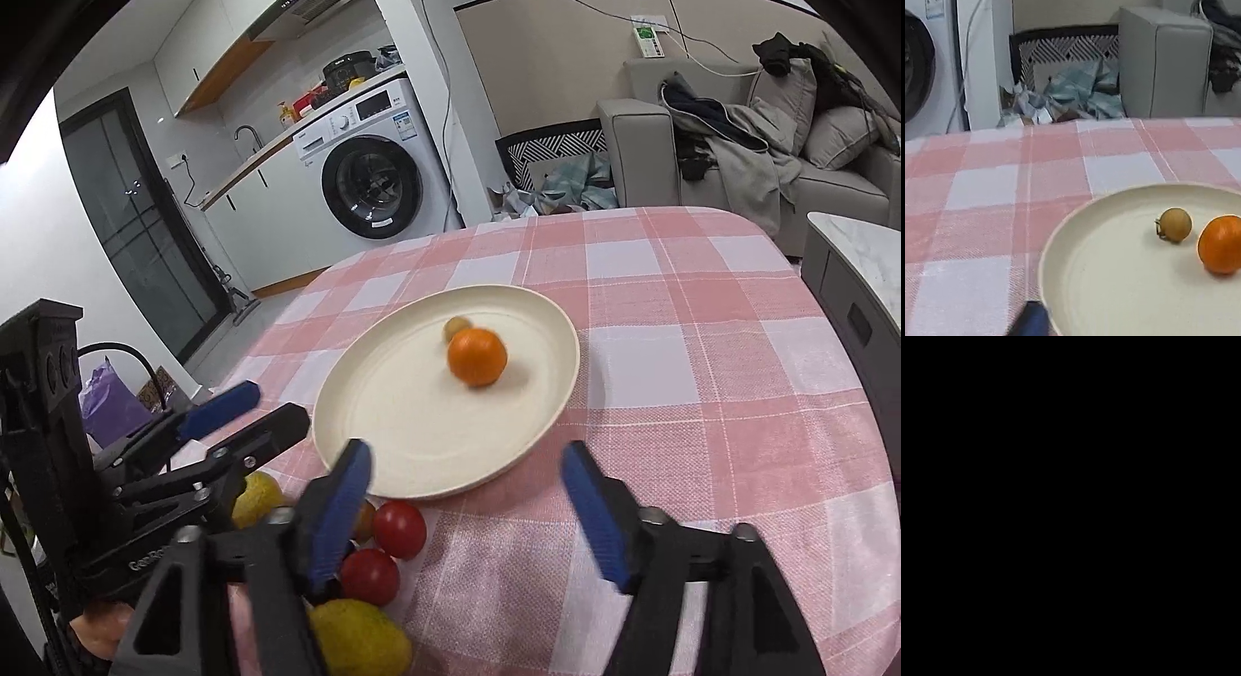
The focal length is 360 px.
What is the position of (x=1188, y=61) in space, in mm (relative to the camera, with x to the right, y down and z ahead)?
(340, -335, 1048)

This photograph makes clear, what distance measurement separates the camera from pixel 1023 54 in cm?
173.6

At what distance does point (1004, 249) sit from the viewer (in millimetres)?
279

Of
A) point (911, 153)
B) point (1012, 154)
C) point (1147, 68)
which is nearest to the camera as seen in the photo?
point (1012, 154)

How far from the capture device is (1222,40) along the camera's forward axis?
1.09m

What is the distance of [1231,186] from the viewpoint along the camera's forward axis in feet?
1.11

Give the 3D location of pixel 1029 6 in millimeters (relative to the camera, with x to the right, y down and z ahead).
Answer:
(-245, -798, 1679)

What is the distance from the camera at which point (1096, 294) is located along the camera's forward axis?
0.739 feet

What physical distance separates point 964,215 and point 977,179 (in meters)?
0.06

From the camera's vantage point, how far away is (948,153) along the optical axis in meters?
0.45

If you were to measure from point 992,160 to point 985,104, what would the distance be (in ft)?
3.22

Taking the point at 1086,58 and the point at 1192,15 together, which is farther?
the point at 1086,58

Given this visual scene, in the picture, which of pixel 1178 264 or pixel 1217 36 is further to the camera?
pixel 1217 36

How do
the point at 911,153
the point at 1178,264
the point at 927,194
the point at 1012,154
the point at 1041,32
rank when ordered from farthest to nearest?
1. the point at 1041,32
2. the point at 911,153
3. the point at 1012,154
4. the point at 927,194
5. the point at 1178,264

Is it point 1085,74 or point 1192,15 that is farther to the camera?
point 1085,74

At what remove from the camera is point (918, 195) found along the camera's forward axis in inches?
14.28

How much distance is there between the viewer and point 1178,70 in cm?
106.4

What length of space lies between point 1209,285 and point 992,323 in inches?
5.79

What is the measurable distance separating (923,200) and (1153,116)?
911 mm

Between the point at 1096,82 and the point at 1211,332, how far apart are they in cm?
166.4

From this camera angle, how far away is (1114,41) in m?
1.76

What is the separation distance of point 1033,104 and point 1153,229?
48.37 inches

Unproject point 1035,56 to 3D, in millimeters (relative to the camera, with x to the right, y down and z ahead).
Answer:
(-199, -553, 1750)
